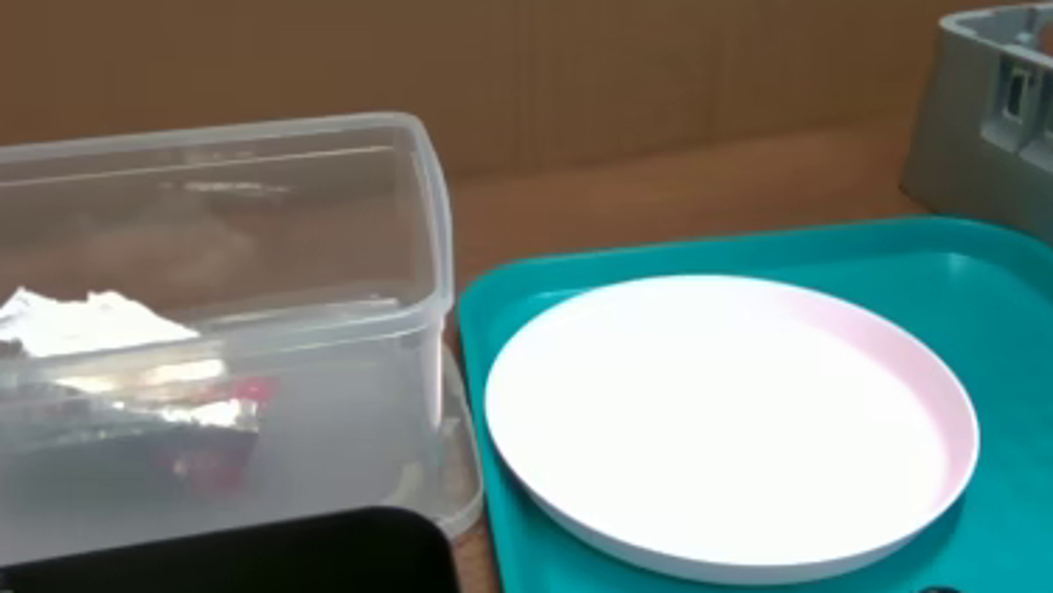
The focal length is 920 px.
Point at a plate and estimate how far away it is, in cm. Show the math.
Position in the image: (731, 425)
Edge pixels: (489, 429), (975, 429)
Span in the image = 975 - 489 = 486 px
Physical span ≈ 18.2 cm
Distance from the camera = focal length × physical span / span in the image = 920 × 18.2 / 486 = 34.5 cm
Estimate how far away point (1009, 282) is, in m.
0.456
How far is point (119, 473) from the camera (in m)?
0.294
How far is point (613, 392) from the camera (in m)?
0.393
